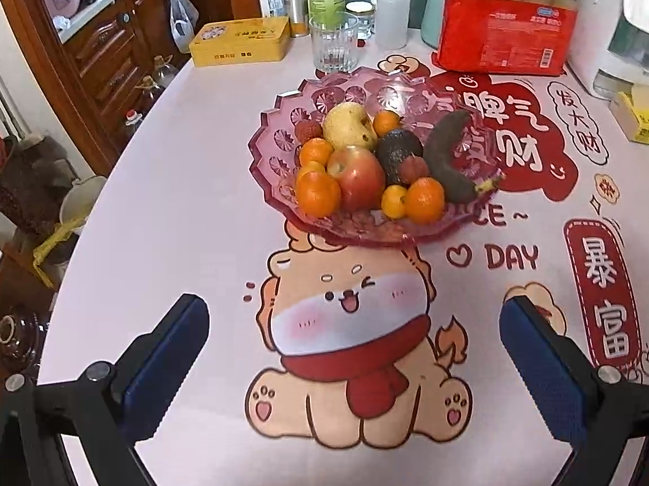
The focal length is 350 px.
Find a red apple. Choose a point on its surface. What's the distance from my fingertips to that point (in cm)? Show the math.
Where the fingertips would meet: pixel (349, 290), depth ~ 13.1 cm
Red apple: pixel (355, 175), depth ~ 35.0 cm
Forward = object depth - fingertip depth = 35.0 - 13.1 = 21.9 cm
Right of the fingertips ~ 0.6 cm
Down from the fingertips ~ -5.9 cm
Straight-line distance = sqrt(forward**2 + right**2 + down**2) = sqrt(21.9**2 + 0.6**2 + (-5.9)**2) = 22.7 cm
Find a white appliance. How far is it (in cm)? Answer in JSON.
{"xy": [629, 38], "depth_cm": 43.0}
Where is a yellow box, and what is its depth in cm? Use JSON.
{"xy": [643, 122], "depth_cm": 45.3}
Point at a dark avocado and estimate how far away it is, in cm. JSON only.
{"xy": [398, 150], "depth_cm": 38.4}
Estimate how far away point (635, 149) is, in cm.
47.7
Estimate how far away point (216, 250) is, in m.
0.365
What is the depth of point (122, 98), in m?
1.245
